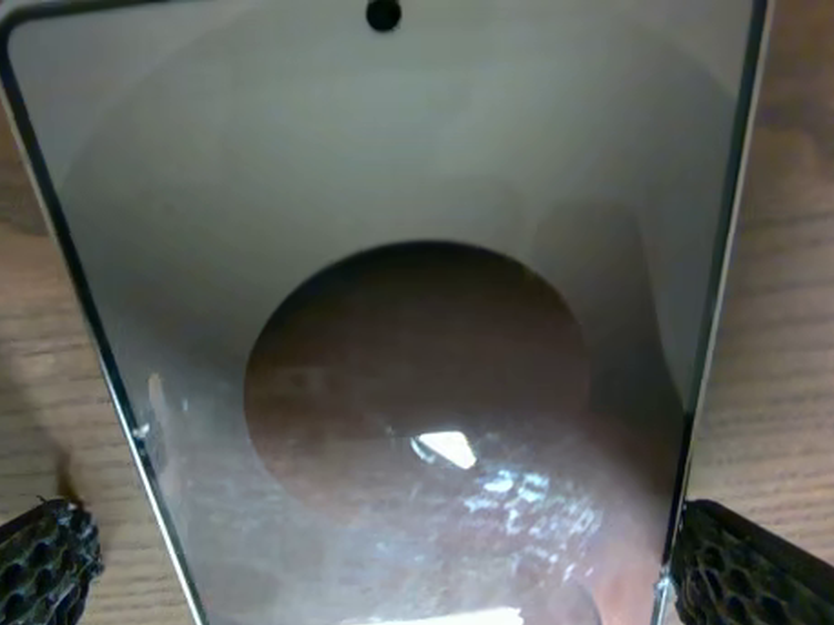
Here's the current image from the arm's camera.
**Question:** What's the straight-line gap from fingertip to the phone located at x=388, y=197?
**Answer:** Distance is 5.4 centimeters.

